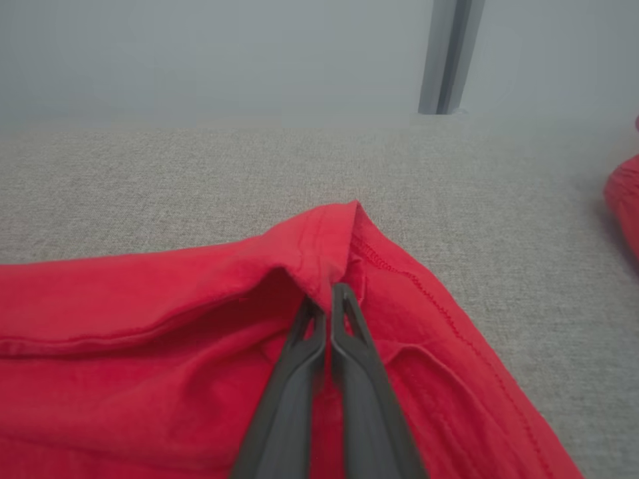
I want to know how far the spot at column 91, row 110 is from the camera. Report lengths in cm. A rough figure will do.
Answer: 62
depth from camera for the spot at column 535, row 46
Report lengths in cm. A rough figure will do.
Answer: 49
Camera-wise, the spot at column 478, row 457 or the spot at column 506, row 76, which is closer?
Answer: spot at column 478, row 457
closest to cam between the spot at column 71, row 72 and the spot at column 636, row 240?
Answer: spot at column 636, row 240
Depth estimate for the spot at column 478, row 61, please. Report lengths in cm. A rough figure will do.
Answer: 52
